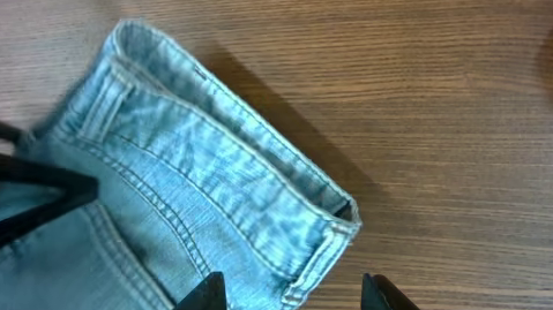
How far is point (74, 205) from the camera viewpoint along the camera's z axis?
0.230 m

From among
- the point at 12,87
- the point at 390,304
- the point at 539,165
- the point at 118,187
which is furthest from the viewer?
the point at 12,87

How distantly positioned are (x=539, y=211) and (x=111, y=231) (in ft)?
0.872

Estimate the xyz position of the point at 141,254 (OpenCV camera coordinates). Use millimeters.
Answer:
(-84, 62, 241)

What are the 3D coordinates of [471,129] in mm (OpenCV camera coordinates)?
(120, -16, 222)

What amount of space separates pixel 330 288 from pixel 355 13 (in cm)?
17.8

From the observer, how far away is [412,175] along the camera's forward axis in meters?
0.229

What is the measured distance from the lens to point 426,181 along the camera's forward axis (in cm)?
22.7

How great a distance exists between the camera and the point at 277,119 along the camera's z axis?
246mm

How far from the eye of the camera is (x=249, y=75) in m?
0.251

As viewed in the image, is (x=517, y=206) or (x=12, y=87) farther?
(x=12, y=87)

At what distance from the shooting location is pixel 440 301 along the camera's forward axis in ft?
0.740

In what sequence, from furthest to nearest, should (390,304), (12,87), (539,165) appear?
(12,87), (539,165), (390,304)

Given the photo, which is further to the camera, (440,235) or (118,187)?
(118,187)

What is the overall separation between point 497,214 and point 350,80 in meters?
0.123

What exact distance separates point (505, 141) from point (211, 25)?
0.202m

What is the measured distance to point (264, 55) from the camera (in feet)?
0.815

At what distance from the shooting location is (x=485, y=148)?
22.0cm

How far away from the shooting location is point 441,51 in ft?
0.738

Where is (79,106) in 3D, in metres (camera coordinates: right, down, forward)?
(-0.119, -0.030, 0.235)

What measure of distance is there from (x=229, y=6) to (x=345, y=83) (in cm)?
9.5

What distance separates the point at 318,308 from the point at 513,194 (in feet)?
0.463
